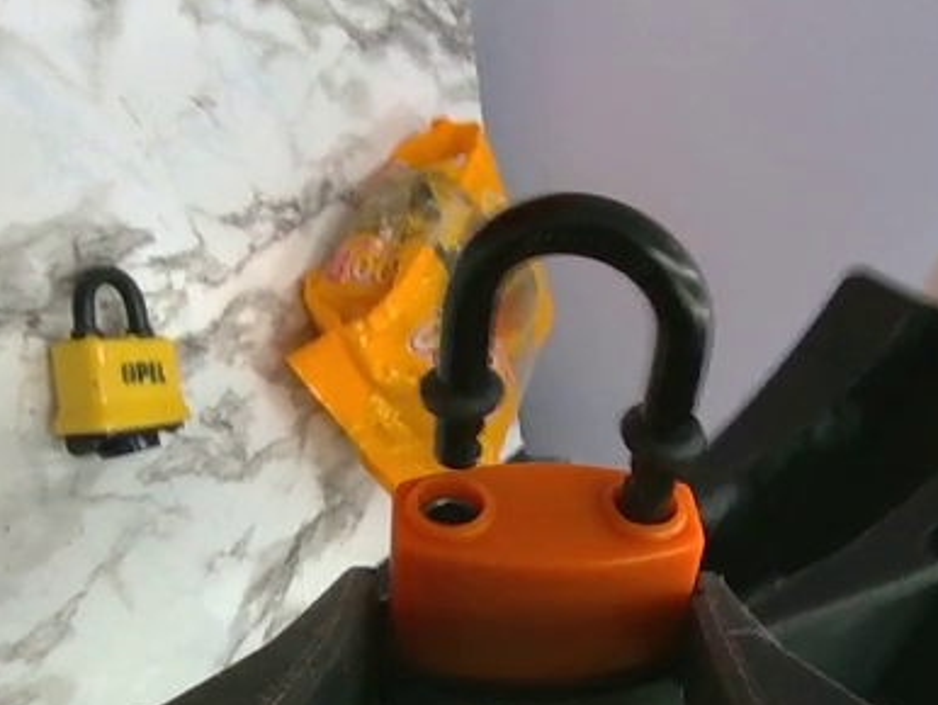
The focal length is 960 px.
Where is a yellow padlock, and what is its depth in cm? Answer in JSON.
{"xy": [117, 380], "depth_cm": 34.9}
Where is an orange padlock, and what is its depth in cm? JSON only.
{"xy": [543, 579], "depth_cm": 12.0}
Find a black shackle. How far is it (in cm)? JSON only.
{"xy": [591, 227], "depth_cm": 10.4}
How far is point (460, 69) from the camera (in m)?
0.600
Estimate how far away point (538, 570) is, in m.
0.119
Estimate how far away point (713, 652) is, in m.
0.113
